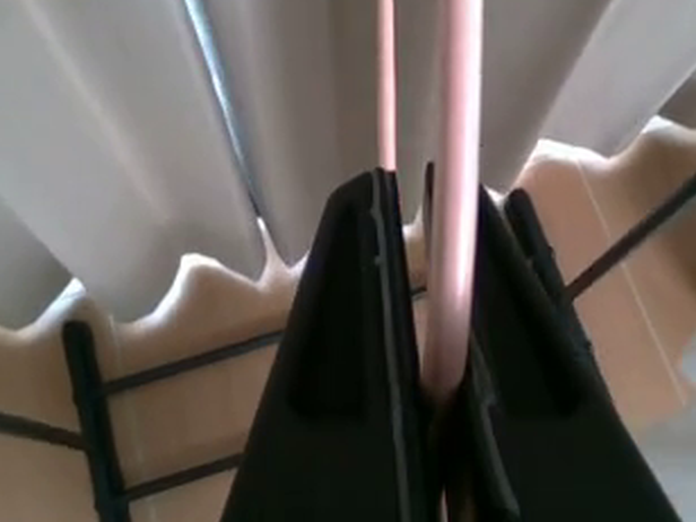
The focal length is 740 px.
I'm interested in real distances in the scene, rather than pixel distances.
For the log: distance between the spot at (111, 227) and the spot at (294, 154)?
0.269 m

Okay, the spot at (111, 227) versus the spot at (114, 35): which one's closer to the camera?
the spot at (114, 35)

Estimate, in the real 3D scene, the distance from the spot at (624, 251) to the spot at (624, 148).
0.443 m

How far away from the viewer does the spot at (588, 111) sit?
1.112 m

